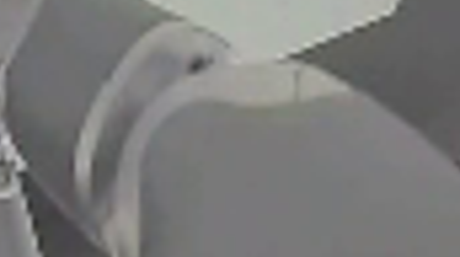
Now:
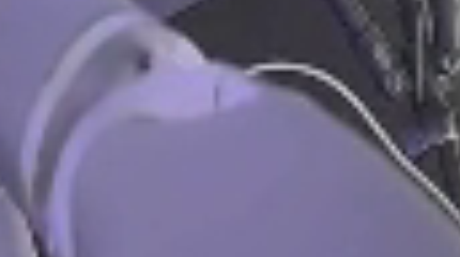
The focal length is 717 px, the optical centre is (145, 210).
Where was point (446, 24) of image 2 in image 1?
out of view
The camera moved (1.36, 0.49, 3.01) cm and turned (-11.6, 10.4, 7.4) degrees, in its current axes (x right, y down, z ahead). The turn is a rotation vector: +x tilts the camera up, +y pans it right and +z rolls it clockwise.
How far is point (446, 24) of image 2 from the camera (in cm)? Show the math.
Match in image 1: out of view, so can't triangulate
Depth by eye ≈ 60.9 cm
